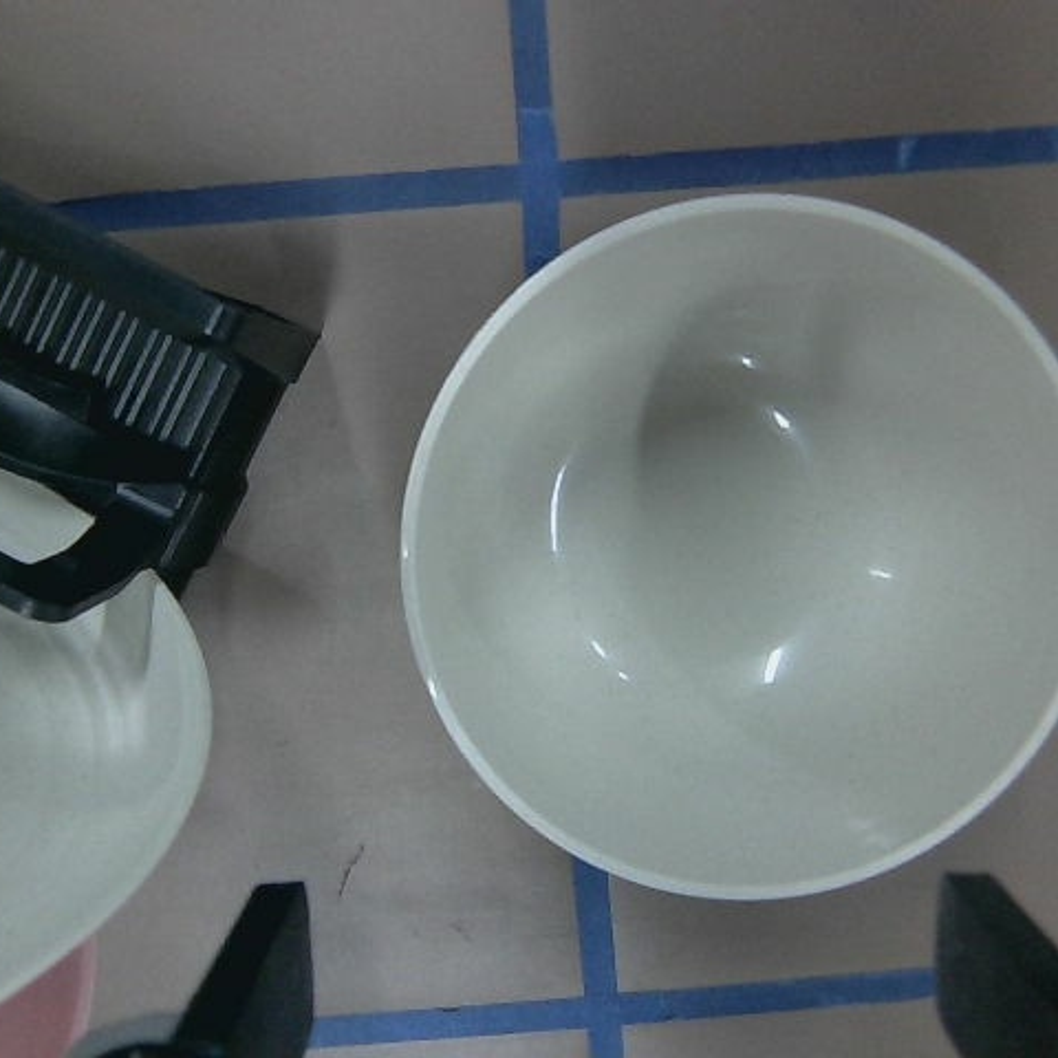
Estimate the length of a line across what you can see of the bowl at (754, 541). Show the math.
True span ≈ 15.3 cm
Opposite edges: (753, 197), (753, 898)
Span in pixels = 898 − 197 = 701 px
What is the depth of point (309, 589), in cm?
28.5
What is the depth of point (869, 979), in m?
0.306
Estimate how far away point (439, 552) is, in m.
0.230
